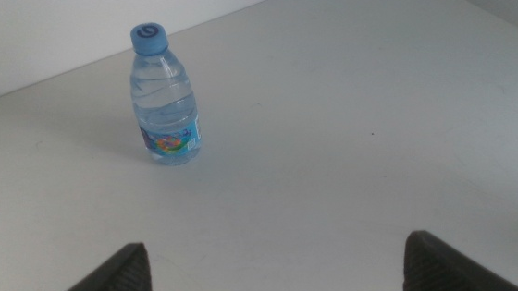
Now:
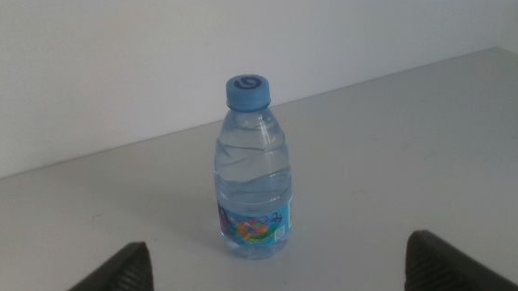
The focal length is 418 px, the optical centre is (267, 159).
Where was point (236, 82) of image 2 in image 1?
[138, 31]
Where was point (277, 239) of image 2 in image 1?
[190, 148]
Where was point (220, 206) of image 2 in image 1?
[141, 128]
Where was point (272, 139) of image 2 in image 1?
[174, 73]
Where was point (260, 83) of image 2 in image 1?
[157, 31]
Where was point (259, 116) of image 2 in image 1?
[161, 58]
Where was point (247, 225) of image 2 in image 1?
[164, 141]
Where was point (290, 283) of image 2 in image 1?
[203, 179]
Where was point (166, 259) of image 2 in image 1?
[104, 171]
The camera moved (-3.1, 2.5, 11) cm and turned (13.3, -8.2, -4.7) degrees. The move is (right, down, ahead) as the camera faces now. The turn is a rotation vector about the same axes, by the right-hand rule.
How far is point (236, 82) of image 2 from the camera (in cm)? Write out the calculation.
Same point in image 1: (138, 31)
Lens distortion: small
With the camera's turn undone = (138, 31) rotated by (-13.3, 8.2, 4.7) degrees = (212, 127)
Parallax in y = 127 - 82 = 45 px
Pixels from centre = 127 - 159 = -32 px
Depth = (focal length · move down - pixels from centre · move ahead) / parallax = (418 · 2.5 - (-32) · 11) / 45 = (1045 - (-352)) / 45 = 1397 / 45 = 31.0 cm
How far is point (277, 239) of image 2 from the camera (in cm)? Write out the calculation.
Same point in image 1: (190, 148)
Lens distortion: small
With the camera's turn undone = (190, 148) rotated by (-13.3, 8.2, 4.7) degrees = (247, 242)
Parallax in x = 247 - 277 = -30 px
Pixels from centre = 247 - 267 = -20 px
Depth = (focal length · move right - pixels from centre · move ahead) / parallax = (418 · (-3.1) - (-20) · 11) / (-30) = (-1295.8 - (-220)) / (-30) = -1075.8 / (-30) = 35.9 cm
